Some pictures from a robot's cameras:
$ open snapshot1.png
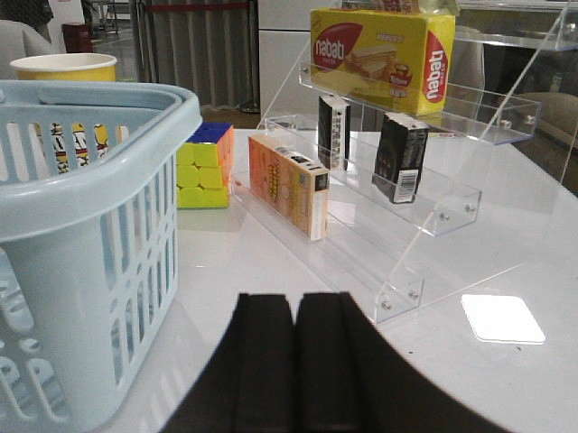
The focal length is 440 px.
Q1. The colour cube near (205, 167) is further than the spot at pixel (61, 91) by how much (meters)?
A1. by 0.180 m

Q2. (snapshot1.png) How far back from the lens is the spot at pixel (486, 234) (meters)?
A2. Somewhere near 0.531 m.

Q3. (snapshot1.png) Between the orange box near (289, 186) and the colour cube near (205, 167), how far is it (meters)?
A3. 0.114 m

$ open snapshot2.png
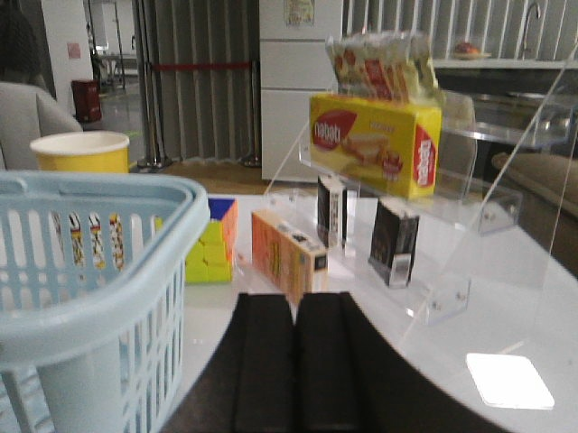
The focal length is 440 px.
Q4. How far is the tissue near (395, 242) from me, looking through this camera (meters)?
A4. 0.431 m or so.

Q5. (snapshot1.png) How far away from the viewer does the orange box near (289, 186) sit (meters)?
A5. About 0.511 m.

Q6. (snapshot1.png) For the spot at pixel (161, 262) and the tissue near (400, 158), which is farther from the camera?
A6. Probably the tissue near (400, 158).

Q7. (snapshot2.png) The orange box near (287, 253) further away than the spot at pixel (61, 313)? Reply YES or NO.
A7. YES.

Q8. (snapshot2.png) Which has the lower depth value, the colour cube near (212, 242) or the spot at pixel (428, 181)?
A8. The spot at pixel (428, 181).

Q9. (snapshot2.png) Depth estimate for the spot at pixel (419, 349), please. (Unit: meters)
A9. 0.476 m.

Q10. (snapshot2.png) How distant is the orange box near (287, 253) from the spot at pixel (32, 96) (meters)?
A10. They're about 1.515 m apart.

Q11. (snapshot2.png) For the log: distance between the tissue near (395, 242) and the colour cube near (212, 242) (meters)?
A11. It's about 0.248 m.

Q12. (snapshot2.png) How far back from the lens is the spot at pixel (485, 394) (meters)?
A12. The depth is 0.415 m.

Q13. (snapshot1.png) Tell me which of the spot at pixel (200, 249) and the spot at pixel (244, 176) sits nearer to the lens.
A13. The spot at pixel (200, 249) sits closer.

